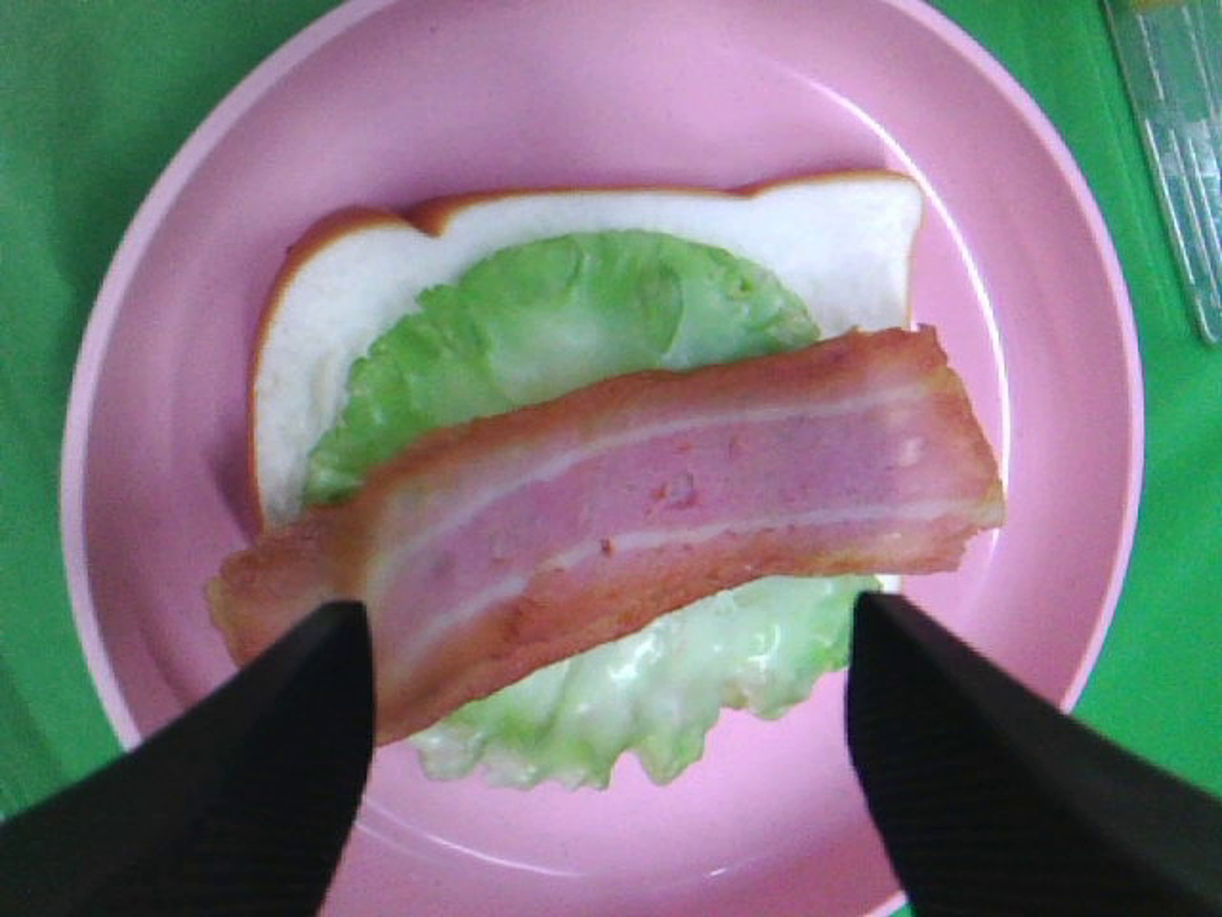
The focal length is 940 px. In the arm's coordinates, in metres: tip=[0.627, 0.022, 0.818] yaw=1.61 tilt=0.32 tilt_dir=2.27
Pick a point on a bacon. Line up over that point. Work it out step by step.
Bacon: at (524, 535)
Spot straight below the gripper: (530, 545)
Offset right in the image: about -0.002 m
Offset up in the image: about 0.002 m
Image right, in the arm's axes = (cos(yaw), sin(yaw)) = (cos(1.61), sin(1.61)) = (-0.039, 0.999)
Image up, in the arm's axes = (-sin(yaw), cos(yaw)) = (-0.999, -0.039)
Move = offset right * image right + offset up * image up = -0.002 * (-0.039, 0.999) + 0.002 * (-0.999, -0.039) = (-0.002, -0.002) m
Target = tip + move = (0.627, 0.022) + (-0.002, -0.002) = (0.625, 0.020) m
Length of the move = sqrt((-0.002)^2 + (-0.002)^2) = 0.003 m
Lined up to begin with (within 0.02 m)? 0.003 < 0.02, so yes
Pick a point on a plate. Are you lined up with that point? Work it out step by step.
Plate: at (396, 104)
Spot straight below the gripper: (530, 545)
Offset right in the image: about -0.021 m
Offset up in the image: about 0.078 m
Image right, in the arm's axes = (cos(yaw), sin(yaw)) = (cos(1.61), sin(1.61)) = (-0.039, 0.999)
Image up, in the arm's axes = (-sin(yaw), cos(yaw)) = (-0.999, -0.039)
Move = offset right * image right + offset up * image up = -0.021 * (-0.039, 0.999) + 0.078 * (-0.999, -0.039) = (-0.077, -0.024) m
Target = tip + move = (0.627, 0.022) + (-0.077, -0.024) = (0.550, -0.002) m
Length of the move = sqrt((-0.077)^2 + (-0.024)^2) = 0.081 m
Lined up (within 0.02 m)? 0.081 >= 0.02, so no
